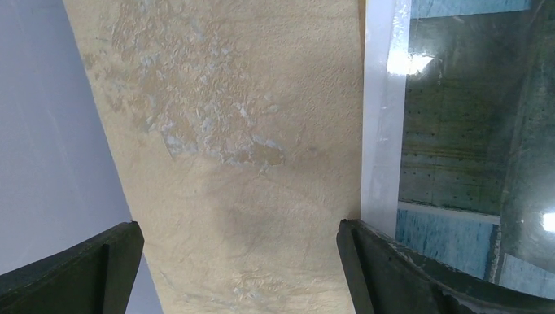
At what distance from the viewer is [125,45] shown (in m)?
0.181

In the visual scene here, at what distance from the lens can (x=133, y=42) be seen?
17.8 centimetres

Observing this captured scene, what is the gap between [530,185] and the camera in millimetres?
116

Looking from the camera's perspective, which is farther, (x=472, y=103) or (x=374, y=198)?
(x=374, y=198)

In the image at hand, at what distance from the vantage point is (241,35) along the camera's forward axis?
0.488ft

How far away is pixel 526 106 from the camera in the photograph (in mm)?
110

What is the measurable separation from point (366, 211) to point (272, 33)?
0.082 metres

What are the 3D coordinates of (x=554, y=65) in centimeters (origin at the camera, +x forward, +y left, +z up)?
(10.4, -7.9, 2.6)

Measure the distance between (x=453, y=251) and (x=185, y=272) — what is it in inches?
6.03

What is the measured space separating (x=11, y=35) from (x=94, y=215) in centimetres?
12.3

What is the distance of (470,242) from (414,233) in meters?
0.019

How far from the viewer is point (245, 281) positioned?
19.2 centimetres

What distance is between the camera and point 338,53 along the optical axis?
0.434 feet

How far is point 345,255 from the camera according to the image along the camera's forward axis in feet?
0.491

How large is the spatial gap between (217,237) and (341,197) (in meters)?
0.079

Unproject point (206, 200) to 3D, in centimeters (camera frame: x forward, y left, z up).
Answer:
(18.8, 3.9, -2.4)

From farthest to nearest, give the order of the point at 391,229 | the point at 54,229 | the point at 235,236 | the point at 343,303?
the point at 54,229 → the point at 235,236 → the point at 343,303 → the point at 391,229

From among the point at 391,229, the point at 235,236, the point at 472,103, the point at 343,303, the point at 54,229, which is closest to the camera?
the point at 472,103

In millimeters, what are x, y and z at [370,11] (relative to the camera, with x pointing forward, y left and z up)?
(123, -32, 50)

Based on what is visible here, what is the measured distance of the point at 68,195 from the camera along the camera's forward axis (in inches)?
8.85

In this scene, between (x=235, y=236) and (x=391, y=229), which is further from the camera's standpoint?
(x=235, y=236)

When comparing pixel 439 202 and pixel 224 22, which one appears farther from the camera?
pixel 224 22

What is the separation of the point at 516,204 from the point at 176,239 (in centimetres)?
17.1
